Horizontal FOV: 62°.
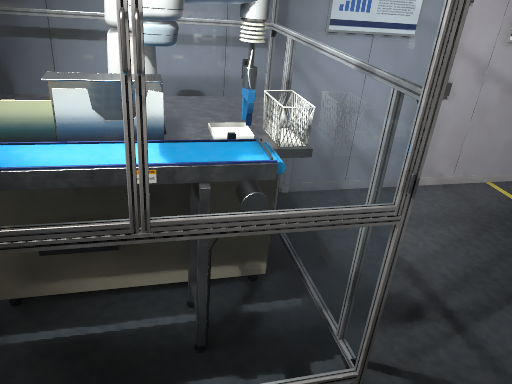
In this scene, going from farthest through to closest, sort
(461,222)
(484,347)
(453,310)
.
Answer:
(461,222) → (453,310) → (484,347)

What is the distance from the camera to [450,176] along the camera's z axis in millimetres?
3355

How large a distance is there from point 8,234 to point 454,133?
3.043 m

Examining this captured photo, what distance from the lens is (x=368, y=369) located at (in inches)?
67.17

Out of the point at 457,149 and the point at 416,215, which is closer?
the point at 416,215

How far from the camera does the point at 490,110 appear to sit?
3.162 meters

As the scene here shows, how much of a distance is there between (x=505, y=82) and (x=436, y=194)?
927mm

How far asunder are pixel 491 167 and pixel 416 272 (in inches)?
64.37

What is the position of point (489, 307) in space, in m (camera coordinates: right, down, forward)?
(1.143, 0.566, 2.102)

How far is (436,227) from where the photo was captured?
2761 millimetres

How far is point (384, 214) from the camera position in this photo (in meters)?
1.227

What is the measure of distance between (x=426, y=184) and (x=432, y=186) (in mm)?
47

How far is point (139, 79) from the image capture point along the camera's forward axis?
0.891 m

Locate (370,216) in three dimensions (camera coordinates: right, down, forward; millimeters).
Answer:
(325, 69, 1217)

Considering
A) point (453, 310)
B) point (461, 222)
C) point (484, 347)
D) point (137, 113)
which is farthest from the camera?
point (461, 222)

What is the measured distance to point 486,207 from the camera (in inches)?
121.13

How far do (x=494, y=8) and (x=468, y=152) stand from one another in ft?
3.366

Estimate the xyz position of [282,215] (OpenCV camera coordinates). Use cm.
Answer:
(7.0, 6.2, 113.9)

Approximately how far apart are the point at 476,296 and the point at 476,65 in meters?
1.654

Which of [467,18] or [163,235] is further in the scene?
[467,18]

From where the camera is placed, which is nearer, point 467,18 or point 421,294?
point 421,294

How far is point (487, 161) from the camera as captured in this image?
11.109ft

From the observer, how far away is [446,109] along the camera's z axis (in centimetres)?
306.0
